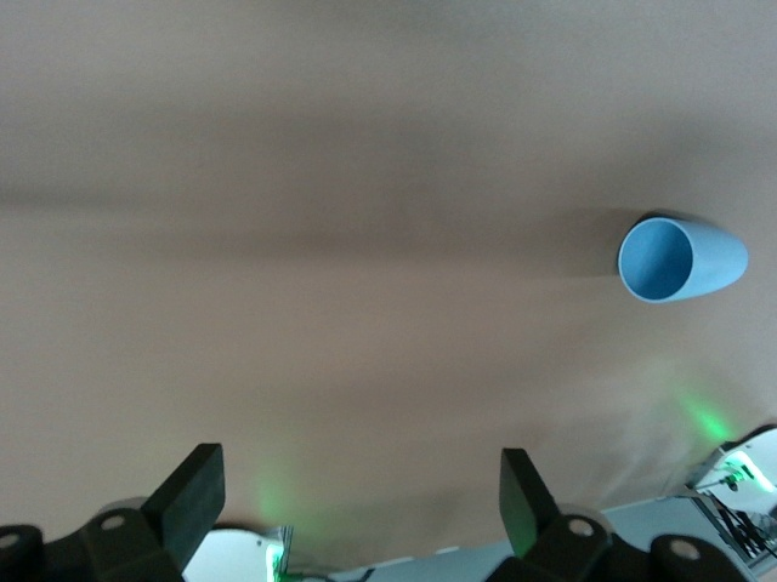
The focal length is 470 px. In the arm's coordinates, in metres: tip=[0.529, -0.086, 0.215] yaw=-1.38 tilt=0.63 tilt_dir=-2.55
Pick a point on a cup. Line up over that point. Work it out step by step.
Cup: pixel (673, 260)
Going straight down, the gripper lands at: (289, 198)
Offset right in the image: about 0.353 m
Offset up in the image: about -0.107 m
Image right, in the arm's axes = (cos(yaw), sin(yaw)) = (cos(-1.38), sin(-1.38)) = (0.190, -0.982)
Image up, in the arm's axes = (-sin(yaw), cos(yaw)) = (0.982, 0.190)
Move = offset right * image right + offset up * image up = 0.353 * (0.190, -0.982) + (-0.107) * (0.982, 0.190) = (-0.038, -0.367) m
Target = tip + move = (0.529, -0.086) + (-0.038, -0.367) = (0.491, -0.453) m
Length of the move = sqrt((-0.038)^2 + (-0.367)^2) = 0.369 m
Lined up to begin with (within 0.02 m)? 0.369 >= 0.02, so no
